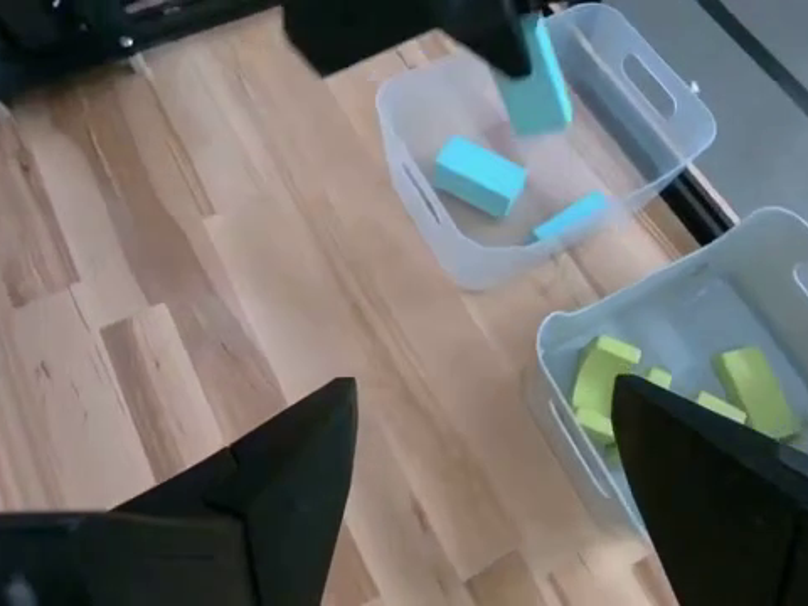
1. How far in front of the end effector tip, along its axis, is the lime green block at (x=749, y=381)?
Roughly 22.0 cm.
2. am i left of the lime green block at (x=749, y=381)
yep
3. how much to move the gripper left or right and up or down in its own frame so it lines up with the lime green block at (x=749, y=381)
Right 19.2 cm; down 11.6 cm.
